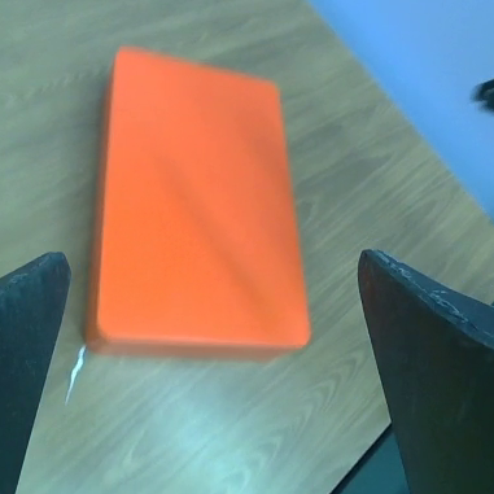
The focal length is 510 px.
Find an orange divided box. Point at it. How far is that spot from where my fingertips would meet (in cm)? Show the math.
Where the fingertips would meet: pixel (207, 257), depth ≈ 14.9 cm
Orange divided box: pixel (200, 276), depth ≈ 45.6 cm
Forward = object depth − fingertip depth = 45.6 − 14.9 = 30.7 cm
Right of the fingertips ≈ -1.0 cm
Down from the fingertips ≈ 5.4 cm
Straight-line distance = √(forward² + right² + down²) = √(30.7² + (-1.0)² + 5.4²) = 31.2 cm
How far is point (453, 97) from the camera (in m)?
0.788
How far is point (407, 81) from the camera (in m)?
0.832
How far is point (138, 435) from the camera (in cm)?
44.1
